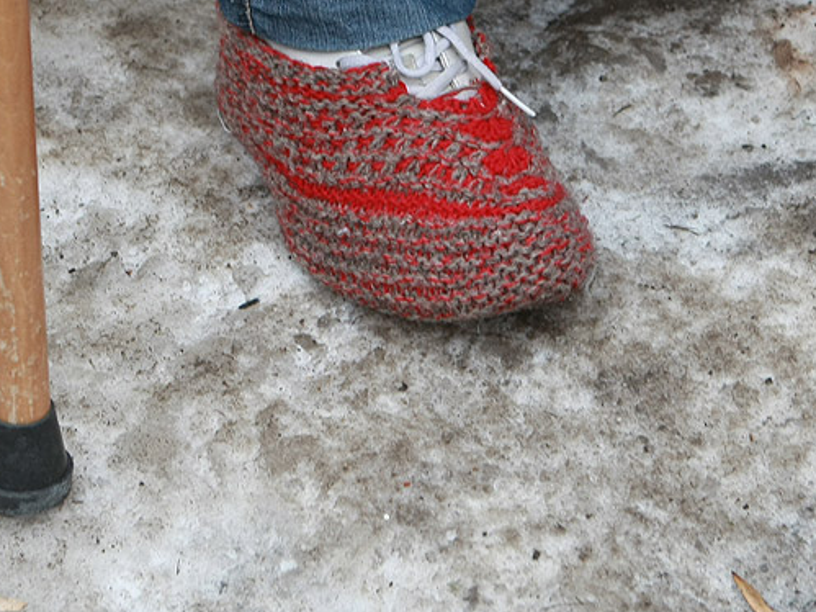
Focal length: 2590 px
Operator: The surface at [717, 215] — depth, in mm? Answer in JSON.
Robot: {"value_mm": 1278}
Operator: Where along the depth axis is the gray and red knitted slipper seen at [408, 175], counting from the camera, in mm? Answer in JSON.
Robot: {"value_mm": 1212}
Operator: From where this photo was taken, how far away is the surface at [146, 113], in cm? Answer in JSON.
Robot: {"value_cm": 134.9}
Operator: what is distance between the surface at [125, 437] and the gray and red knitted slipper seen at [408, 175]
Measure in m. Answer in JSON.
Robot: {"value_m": 0.178}
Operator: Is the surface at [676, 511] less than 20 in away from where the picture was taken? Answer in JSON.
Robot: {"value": false}
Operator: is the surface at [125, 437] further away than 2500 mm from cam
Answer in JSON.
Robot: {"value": false}
